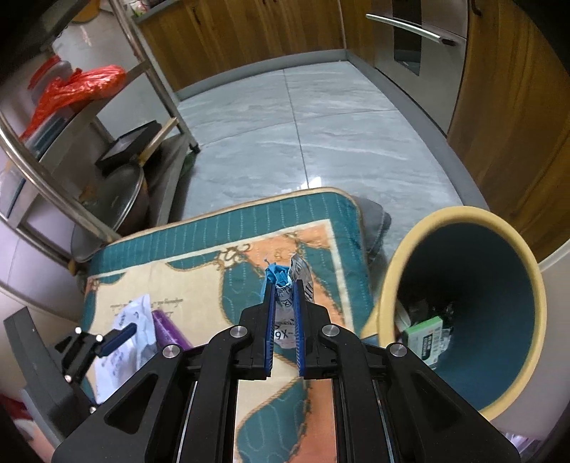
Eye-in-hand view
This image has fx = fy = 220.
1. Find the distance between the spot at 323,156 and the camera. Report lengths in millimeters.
651 millimeters.
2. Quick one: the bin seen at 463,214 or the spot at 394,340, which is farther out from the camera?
The bin seen at 463,214.
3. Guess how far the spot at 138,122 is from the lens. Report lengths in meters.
0.833 meters.
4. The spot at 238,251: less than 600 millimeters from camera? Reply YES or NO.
YES.
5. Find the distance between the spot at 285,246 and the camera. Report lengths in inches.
10.3 inches.
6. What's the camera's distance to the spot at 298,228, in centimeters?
26.7 centimeters.
